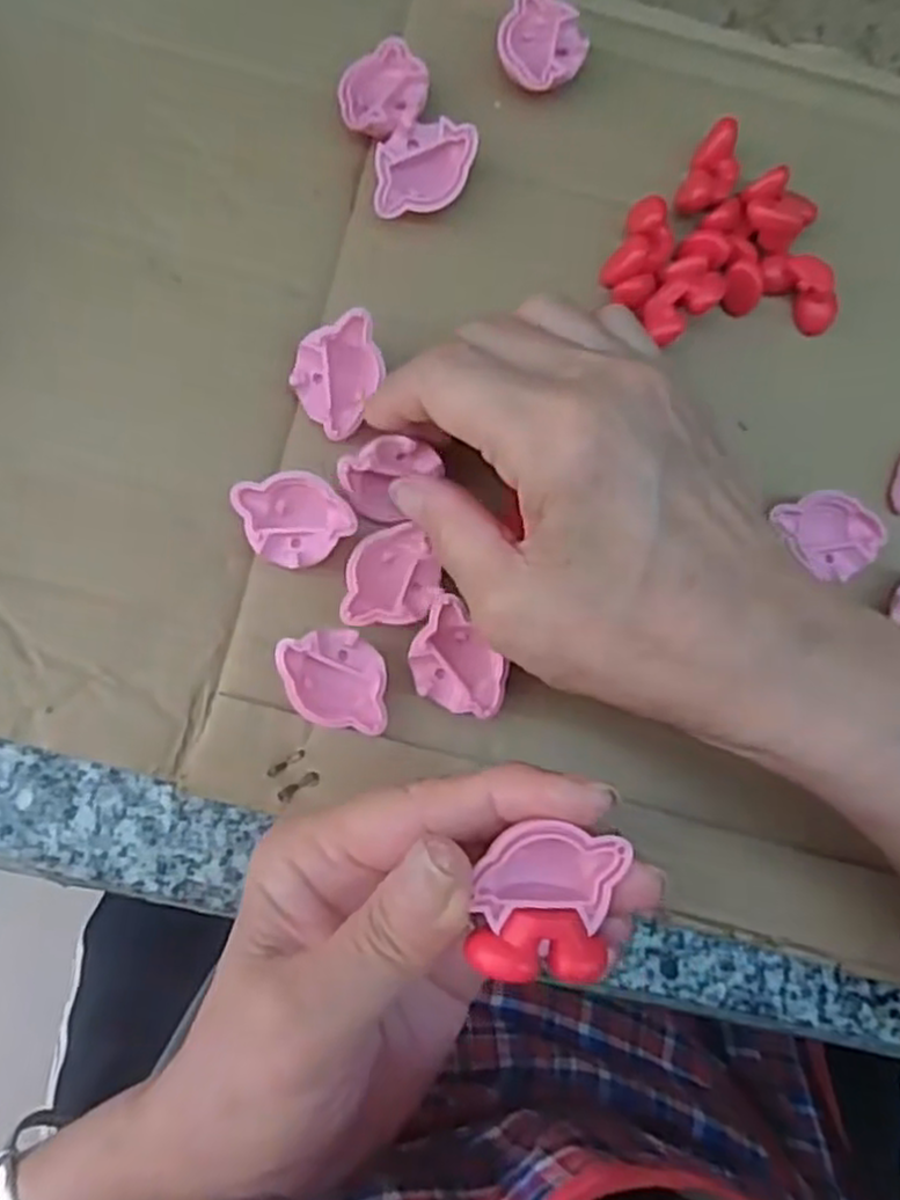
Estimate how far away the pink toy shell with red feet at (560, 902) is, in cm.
18.9
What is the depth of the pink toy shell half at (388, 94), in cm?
27.5
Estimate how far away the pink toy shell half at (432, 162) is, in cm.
27.3
